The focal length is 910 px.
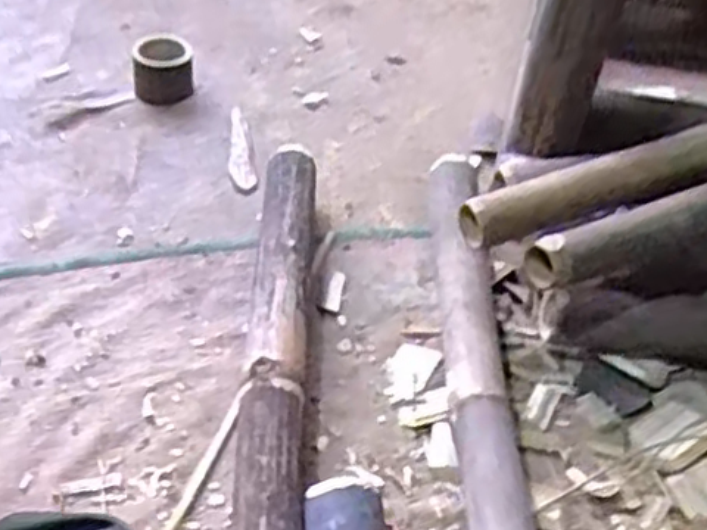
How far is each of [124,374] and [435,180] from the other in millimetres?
389

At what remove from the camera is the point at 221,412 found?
782mm

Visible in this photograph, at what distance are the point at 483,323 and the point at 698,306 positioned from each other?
18.7cm

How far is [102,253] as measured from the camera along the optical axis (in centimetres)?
91.5

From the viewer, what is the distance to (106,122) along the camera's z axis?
1081 millimetres

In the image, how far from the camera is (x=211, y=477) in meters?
0.725

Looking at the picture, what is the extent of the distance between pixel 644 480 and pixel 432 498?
0.172 meters

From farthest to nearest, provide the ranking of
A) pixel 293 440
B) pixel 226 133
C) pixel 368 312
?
1. pixel 226 133
2. pixel 368 312
3. pixel 293 440

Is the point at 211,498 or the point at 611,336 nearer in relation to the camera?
the point at 211,498

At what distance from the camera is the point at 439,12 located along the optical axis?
50.70 inches

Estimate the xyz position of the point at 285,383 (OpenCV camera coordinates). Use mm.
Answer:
(-57, 98, 743)

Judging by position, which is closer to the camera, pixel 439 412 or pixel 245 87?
pixel 439 412

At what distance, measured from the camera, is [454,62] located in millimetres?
1202

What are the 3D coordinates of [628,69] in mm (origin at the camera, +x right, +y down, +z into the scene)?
(312, -222, 1156)

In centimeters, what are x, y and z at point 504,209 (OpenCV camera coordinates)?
(12.7, -4.5, 82.7)

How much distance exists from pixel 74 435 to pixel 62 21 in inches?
25.71

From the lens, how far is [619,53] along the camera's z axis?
113.0 centimetres

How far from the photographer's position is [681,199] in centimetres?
80.8

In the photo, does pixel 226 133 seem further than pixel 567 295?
Yes

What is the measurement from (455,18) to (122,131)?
481 mm

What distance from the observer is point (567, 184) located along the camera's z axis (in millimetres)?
836

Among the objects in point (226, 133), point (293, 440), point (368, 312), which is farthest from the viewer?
point (226, 133)

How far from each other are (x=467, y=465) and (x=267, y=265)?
0.269m
